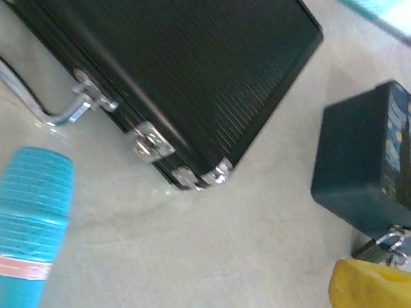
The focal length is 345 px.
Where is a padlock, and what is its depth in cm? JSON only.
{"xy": [387, 244], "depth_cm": 35.0}
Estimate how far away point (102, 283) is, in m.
0.232
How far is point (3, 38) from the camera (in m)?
0.236
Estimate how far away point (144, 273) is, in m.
0.248
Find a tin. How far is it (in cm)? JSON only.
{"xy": [378, 157], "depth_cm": 30.5}
